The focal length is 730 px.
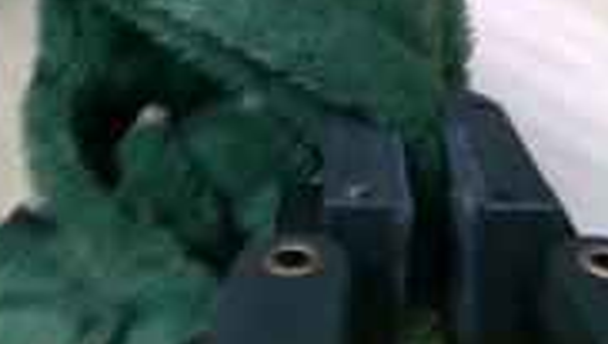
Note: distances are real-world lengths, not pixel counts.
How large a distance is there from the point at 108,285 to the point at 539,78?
0.177 meters

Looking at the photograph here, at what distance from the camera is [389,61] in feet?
0.302

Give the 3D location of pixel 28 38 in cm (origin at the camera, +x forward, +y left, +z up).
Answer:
(31.2, 11.8, 5.8)

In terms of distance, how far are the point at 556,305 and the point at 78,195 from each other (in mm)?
88

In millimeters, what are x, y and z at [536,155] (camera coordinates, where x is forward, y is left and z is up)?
(234, -76, 6)

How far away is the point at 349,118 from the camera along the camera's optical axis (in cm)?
9.4

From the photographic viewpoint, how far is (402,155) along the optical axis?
0.282ft

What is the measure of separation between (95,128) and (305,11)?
0.061 metres

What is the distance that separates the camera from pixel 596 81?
0.246 m

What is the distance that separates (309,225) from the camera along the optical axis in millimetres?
85

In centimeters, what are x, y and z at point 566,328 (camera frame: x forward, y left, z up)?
(6.5, -2.3, -1.4)

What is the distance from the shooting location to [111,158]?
0.443 feet

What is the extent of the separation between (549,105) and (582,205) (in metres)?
0.041

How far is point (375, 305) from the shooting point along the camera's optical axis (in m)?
0.077

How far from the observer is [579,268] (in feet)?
0.223

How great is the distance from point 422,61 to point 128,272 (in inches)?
2.43

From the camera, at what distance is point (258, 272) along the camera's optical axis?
6.9 cm
